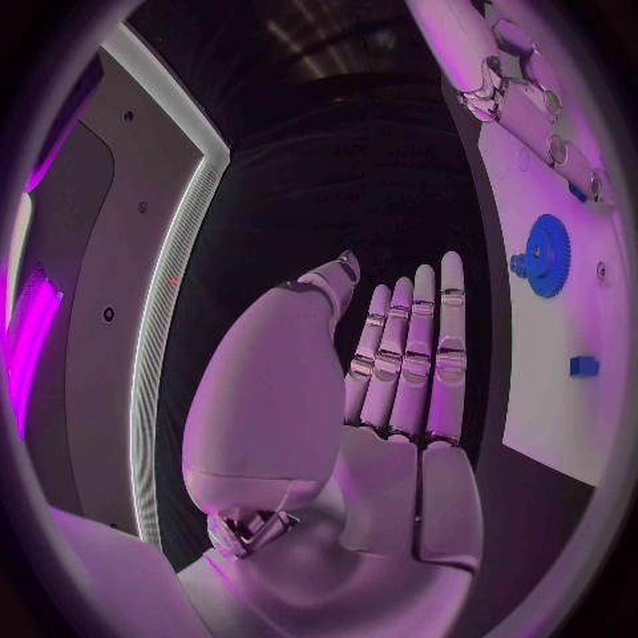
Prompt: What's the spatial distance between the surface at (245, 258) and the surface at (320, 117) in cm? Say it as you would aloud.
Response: eighty-seven centimetres

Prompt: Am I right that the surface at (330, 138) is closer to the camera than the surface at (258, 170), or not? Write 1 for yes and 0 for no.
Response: 1

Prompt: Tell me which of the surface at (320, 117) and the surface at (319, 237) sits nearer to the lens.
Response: the surface at (319, 237)

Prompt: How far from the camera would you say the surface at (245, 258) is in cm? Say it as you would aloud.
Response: eighty centimetres

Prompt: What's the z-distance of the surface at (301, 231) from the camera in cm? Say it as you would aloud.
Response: seventy-one centimetres

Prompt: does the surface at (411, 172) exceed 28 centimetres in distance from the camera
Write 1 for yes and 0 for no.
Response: 1

